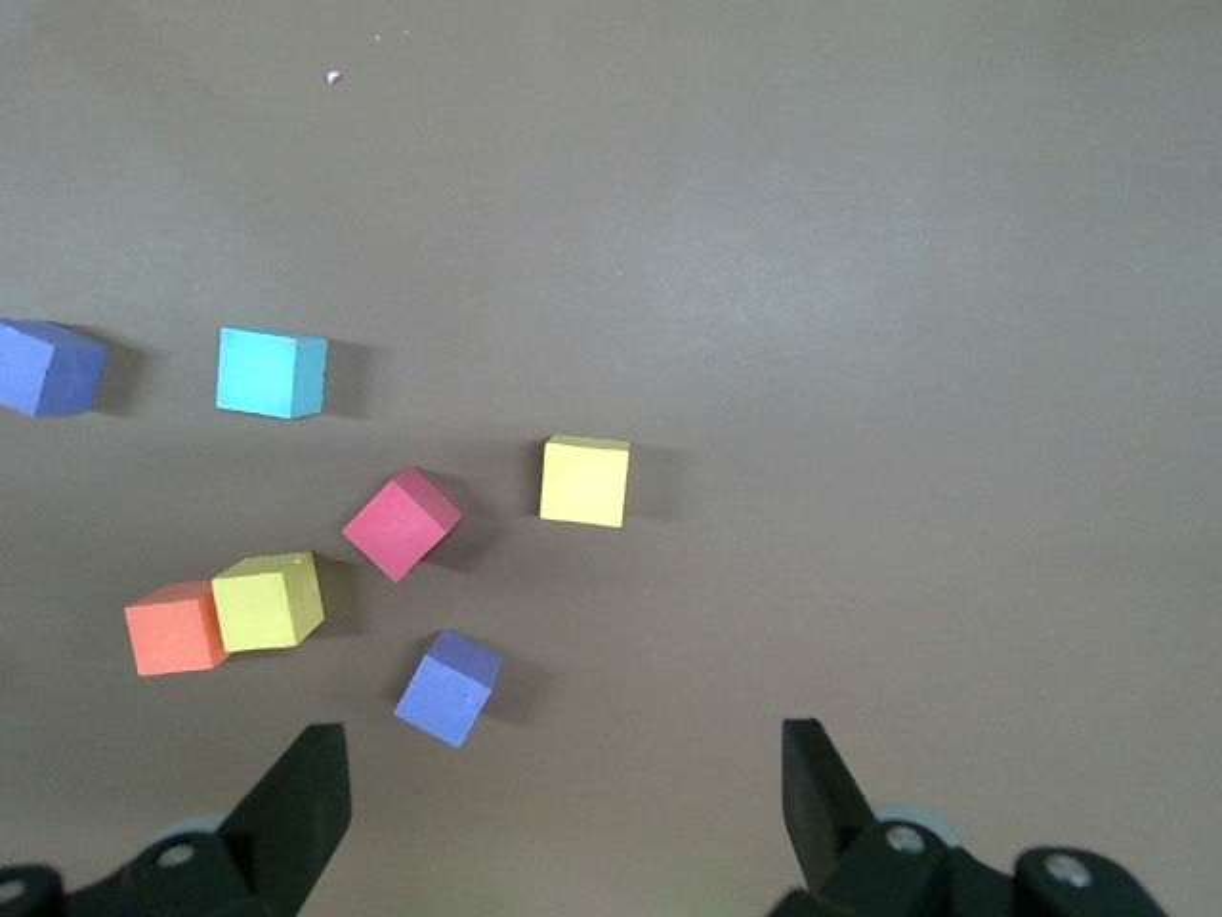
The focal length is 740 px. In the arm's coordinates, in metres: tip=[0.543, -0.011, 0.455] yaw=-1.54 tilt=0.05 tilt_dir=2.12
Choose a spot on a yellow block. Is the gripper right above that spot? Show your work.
Yellow block: pixel (583, 469)
Where the gripper would land: (619, 465)
Offset right in the picture ≈ -0.027 m
Offset up in the picture ≈ -0.002 m
Picture right, in the arm's axes = (cos(yaw), sin(yaw)) = (cos(-1.54), sin(-1.54)) = (0.031, -1.000)
Picture up, in the arm's axes = (-sin(yaw), cos(yaw)) = (1.000, 0.031)
Move = offset right × picture right + offset up × picture up = -0.027 × (0.031, -1.000) + (-0.002) × (1.000, 0.031) = (-0.003, 0.027) m
Target = tip + move = (0.543, -0.011) + (-0.003, 0.027) = (0.540, 0.016) m
Distance to move = √((-0.003)² + 0.027²) = 0.027 m
Lined up (within 0.02 m)? 0.027 ≥ 0.02, so no
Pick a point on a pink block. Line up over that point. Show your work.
Pink block: pixel (409, 516)
Where the gripper would land: (619, 465)
Offset right in the picture ≈ -0.161 m
Offset up in the picture ≈ -0.037 m
Picture right, in the arm's axes = (cos(yaw), sin(yaw)) = (cos(-1.54), sin(-1.54)) = (0.031, -1.000)
Picture up, in the arm's axes = (-sin(yaw), cos(yaw)) = (1.000, 0.031)
Move = offset right × picture right + offset up × picture up = -0.161 × (0.031, -1.000) + (-0.037) × (1.000, 0.031) = (-0.042, 0.160) m
Target = tip + move = (0.543, -0.011) + (-0.042, 0.160) = (0.501, 0.149) m
Distance to move = √((-0.042)² + 0.160²) = 0.165 m
Lined up before the move (within 0.02 m)? 0.165 ≥ 0.02, so no
